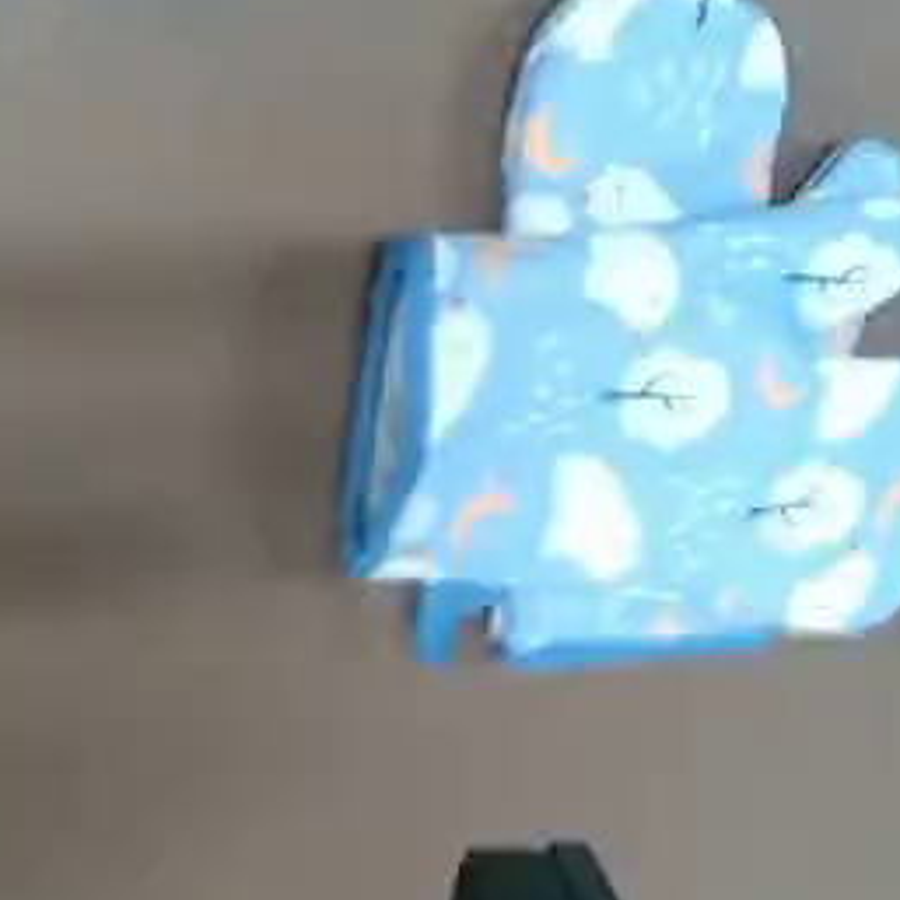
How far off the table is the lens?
The camera is at 45.9 cm.
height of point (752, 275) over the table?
Its height is 2.6 cm.
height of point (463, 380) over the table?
Its height is 4.6 cm.
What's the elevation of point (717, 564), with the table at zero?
Its height is 3.1 cm.
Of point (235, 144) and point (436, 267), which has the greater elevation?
It's point (436, 267).
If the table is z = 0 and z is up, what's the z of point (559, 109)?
Its height is 2.1 cm.
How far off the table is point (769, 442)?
It's 3.3 cm up.
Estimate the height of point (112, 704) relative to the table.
Its height is 0.0 cm.
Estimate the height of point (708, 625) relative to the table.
It's 1.8 cm up.
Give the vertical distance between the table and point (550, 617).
Its height is 1.5 cm.
